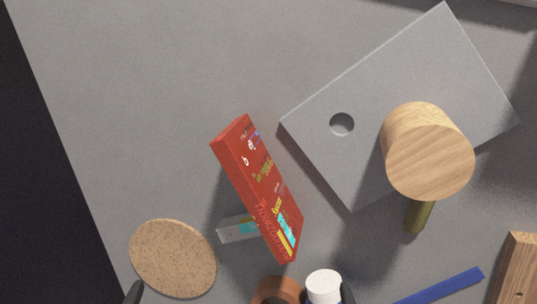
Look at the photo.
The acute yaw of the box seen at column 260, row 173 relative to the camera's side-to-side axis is 62 deg.
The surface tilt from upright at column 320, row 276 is 0 deg.
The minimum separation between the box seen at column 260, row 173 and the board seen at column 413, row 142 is 2.2cm.
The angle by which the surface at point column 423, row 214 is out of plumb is 88 deg.
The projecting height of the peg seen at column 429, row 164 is 5.3cm.
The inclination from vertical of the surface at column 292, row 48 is 90 deg.
